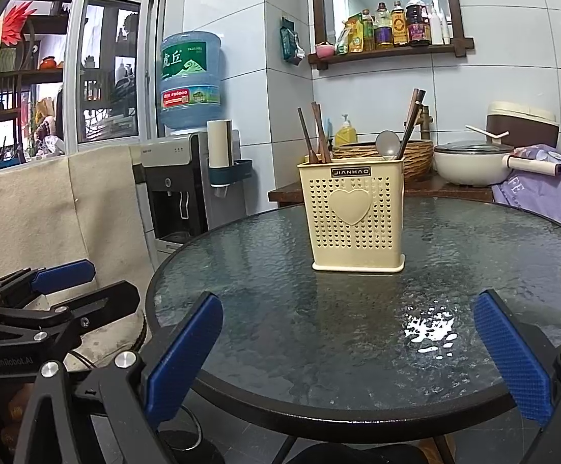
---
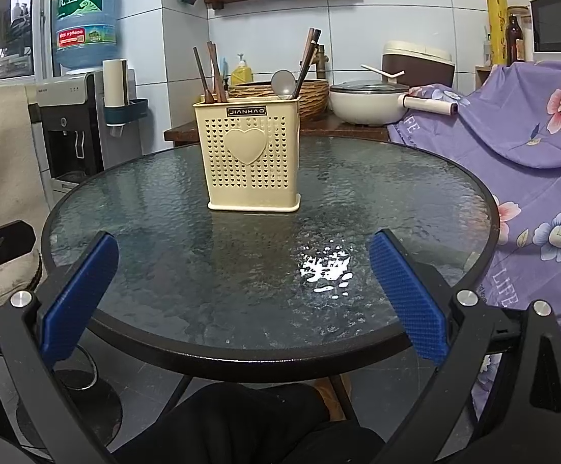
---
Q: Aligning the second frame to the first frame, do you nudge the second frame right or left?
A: right
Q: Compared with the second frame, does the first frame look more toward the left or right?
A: left
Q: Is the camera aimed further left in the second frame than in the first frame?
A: no
